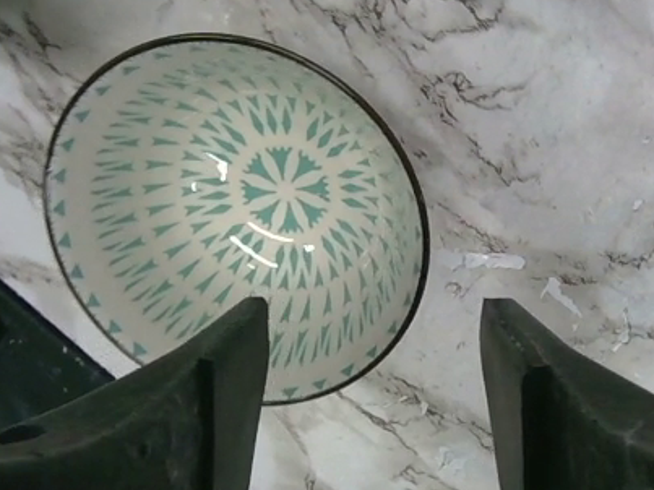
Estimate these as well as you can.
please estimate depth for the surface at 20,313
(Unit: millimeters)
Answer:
302 millimeters.
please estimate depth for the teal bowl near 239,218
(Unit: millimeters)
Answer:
242 millimeters.
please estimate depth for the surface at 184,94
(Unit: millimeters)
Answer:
210 millimeters.
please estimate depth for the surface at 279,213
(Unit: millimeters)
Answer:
242 millimeters.
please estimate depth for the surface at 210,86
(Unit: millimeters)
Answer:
211 millimeters.
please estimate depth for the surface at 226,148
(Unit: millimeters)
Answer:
231 millimeters.
